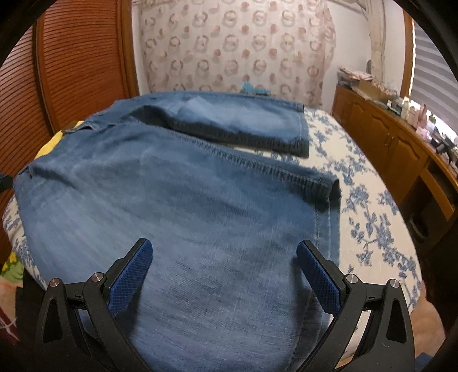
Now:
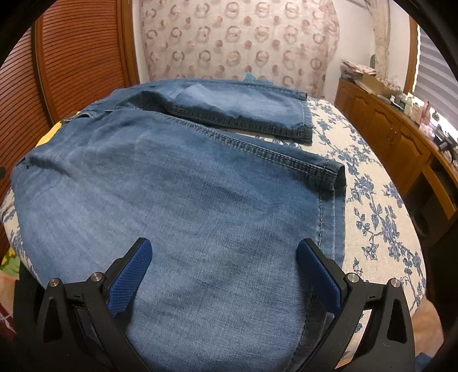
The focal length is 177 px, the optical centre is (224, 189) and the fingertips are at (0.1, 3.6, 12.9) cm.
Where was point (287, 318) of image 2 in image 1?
[287, 320]
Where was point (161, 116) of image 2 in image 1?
[164, 131]
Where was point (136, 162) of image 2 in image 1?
[142, 177]
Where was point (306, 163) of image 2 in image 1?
[302, 178]
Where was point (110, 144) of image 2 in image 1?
[115, 158]
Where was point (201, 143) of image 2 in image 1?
[203, 159]
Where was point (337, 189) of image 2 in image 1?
[332, 201]
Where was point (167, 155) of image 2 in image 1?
[172, 171]
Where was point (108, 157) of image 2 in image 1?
[114, 172]
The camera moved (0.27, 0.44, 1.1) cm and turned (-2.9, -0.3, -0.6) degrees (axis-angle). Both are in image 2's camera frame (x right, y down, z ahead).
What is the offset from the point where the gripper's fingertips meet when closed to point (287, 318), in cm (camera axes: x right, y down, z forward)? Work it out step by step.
In image 1: (287, 320)
Lens distortion: too large to triangulate
Depth ≈ 7.9 cm
Right of the camera ≈ 3.7 cm
Down from the camera ≈ 7.6 cm
From the fingertips = (right, down, depth) - fingertips = (3.7, 7.6, 7.9) - (0.1, 3.6, 12.9) = (3.6, 4.0, -5.0) cm
Between the fingers? no
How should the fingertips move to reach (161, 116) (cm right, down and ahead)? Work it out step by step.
In image 1: (164, 131)
Lens distortion: too large to triangulate
Depth ≈ 19.9 cm
Right of the camera ≈ -7.9 cm
Down from the camera ≈ -9.3 cm
From the fingertips = (right, down, depth) - fingertips = (-7.9, -9.3, 19.9) - (0.1, 3.6, 12.9) = (-8.0, -12.9, 7.0) cm
Between the fingers? no
